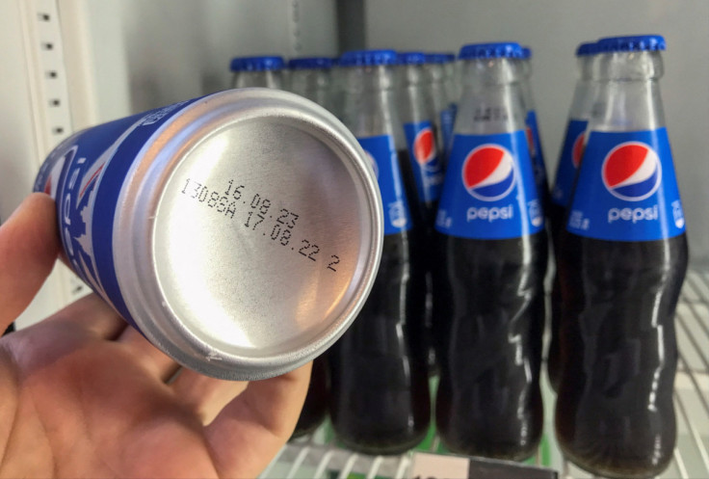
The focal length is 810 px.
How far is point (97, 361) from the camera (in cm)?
38.2
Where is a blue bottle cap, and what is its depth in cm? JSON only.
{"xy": [490, 50], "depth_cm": 40.0}
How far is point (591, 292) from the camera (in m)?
0.406
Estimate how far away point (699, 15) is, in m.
0.536
